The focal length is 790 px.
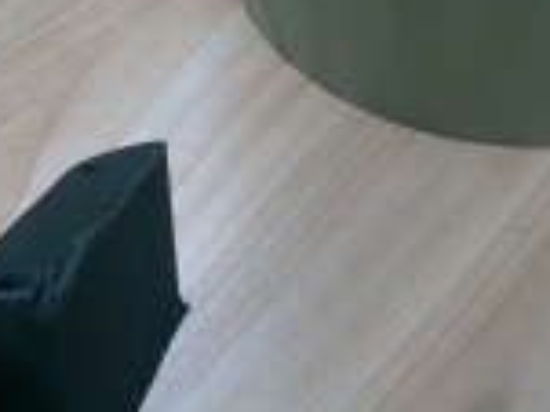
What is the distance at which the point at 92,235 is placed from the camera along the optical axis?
0.272 ft

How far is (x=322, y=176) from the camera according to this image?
0.184 m

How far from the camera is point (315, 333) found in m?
0.163

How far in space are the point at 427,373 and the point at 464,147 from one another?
0.186ft

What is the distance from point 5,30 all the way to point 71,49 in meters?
0.021

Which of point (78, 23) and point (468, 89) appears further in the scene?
point (78, 23)

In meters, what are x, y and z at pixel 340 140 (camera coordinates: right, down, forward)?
(0.016, -0.016, 0.189)

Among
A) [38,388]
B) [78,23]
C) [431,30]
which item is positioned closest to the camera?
[38,388]

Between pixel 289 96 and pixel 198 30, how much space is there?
0.035 metres

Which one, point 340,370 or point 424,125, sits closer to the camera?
point 340,370

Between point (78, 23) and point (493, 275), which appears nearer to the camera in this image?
point (493, 275)

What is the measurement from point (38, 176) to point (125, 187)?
10.9 centimetres

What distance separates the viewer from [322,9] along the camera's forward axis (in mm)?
171

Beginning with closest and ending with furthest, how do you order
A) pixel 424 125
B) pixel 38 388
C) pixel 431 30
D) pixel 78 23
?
pixel 38 388 < pixel 431 30 < pixel 424 125 < pixel 78 23

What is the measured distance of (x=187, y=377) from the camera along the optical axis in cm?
16.2

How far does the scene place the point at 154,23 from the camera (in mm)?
218

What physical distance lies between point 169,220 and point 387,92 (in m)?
0.089

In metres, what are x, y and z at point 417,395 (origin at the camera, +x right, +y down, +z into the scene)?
(0.028, 0.037, 0.153)

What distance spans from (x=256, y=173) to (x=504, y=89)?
60 millimetres

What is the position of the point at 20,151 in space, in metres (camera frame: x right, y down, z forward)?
(-0.061, -0.013, 0.199)

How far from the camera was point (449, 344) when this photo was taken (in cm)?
15.7

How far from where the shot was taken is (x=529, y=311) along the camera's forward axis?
159 mm

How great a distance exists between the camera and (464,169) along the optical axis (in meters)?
0.180
